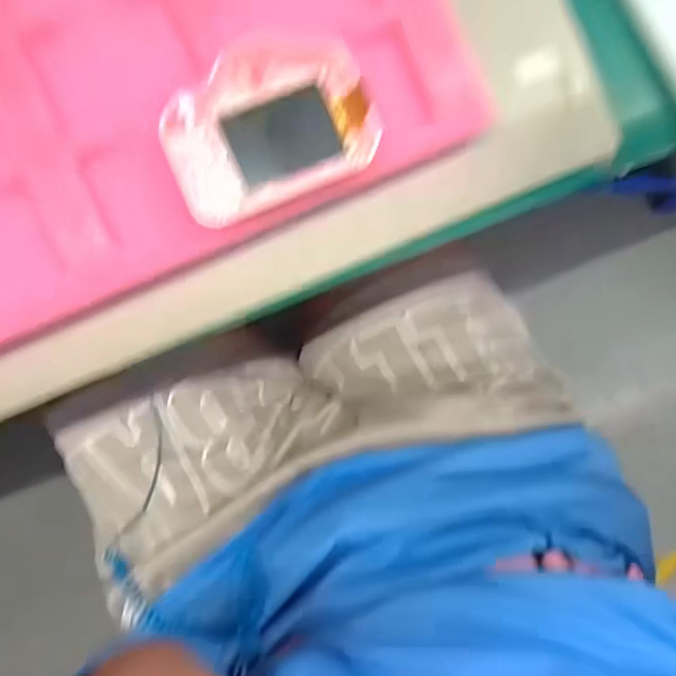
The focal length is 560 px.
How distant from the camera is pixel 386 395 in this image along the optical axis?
42.4 cm

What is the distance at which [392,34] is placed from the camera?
246 millimetres

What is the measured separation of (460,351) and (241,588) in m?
0.22

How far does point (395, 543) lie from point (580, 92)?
10.79 inches

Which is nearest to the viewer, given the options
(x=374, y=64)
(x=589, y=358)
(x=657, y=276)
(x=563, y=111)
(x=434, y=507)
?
(x=374, y=64)

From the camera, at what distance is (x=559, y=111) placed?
27.8 centimetres

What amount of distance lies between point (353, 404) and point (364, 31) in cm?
26.2

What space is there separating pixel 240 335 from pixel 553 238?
80.2 cm

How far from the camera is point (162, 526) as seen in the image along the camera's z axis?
15.59 inches

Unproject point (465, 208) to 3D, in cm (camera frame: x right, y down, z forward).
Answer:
(6.5, -6.6, 28.6)

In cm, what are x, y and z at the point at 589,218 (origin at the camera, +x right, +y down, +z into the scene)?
(46.5, -22.1, 103.8)

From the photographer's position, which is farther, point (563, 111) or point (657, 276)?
point (657, 276)

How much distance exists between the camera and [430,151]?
0.26 metres

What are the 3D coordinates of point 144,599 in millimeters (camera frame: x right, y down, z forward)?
(-132, 179, 385)

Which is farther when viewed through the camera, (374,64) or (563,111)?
(563,111)

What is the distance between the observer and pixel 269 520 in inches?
15.10

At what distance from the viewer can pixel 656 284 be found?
1.00 metres

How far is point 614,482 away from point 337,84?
335 mm

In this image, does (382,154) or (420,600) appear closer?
(382,154)

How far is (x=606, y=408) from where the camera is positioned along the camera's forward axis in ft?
3.61

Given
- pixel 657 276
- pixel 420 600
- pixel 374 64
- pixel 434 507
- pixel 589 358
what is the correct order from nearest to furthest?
1. pixel 374 64
2. pixel 420 600
3. pixel 434 507
4. pixel 657 276
5. pixel 589 358

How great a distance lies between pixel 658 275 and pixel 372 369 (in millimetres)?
789

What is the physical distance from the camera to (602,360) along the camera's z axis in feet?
3.58
